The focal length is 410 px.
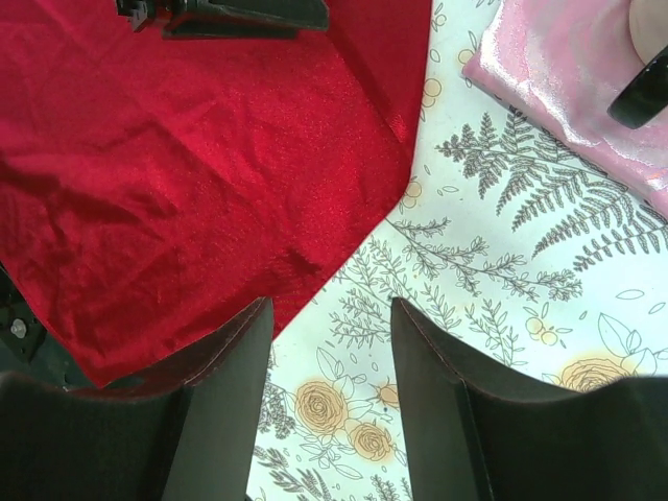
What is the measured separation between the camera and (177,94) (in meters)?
0.308

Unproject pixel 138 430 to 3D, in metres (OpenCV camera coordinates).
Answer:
(-0.024, 0.022, 0.050)

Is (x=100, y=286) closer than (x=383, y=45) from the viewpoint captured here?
No

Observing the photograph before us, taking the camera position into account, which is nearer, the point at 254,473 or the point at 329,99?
the point at 329,99

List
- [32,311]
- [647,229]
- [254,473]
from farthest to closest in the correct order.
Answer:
[32,311], [254,473], [647,229]

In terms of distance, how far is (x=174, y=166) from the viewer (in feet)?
1.036

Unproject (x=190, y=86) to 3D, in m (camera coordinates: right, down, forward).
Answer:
(-0.107, -0.126, 0.303)

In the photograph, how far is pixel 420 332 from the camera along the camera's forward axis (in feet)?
0.351

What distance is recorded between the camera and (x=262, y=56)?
0.912 ft

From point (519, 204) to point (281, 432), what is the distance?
230 millimetres

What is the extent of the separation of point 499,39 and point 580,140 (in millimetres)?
67

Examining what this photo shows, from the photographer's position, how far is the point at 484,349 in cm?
24.5

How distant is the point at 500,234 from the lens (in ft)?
0.769

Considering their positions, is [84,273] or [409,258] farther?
[84,273]

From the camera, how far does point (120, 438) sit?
0.051 m

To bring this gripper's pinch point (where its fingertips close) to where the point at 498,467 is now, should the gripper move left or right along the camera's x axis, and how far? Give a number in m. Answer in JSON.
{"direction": "right", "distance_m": 0.025}

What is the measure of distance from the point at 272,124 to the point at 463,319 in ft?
0.587

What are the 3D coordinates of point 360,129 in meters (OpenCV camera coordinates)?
(0.016, -0.079, 0.258)

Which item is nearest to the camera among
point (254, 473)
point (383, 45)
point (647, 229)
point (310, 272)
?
point (647, 229)

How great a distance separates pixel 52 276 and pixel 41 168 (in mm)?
100

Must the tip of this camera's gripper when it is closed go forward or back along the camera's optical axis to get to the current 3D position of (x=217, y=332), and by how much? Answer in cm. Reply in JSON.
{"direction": "back", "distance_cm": 4.1}

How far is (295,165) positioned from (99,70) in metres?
0.200

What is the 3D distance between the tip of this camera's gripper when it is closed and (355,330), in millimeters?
130

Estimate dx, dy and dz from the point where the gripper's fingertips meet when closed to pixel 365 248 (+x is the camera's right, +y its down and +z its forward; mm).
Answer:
(22, -23, 117)

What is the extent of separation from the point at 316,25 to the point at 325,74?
0.040 m

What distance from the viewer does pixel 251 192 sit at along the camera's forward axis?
293 mm

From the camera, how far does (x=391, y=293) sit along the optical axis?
0.263m
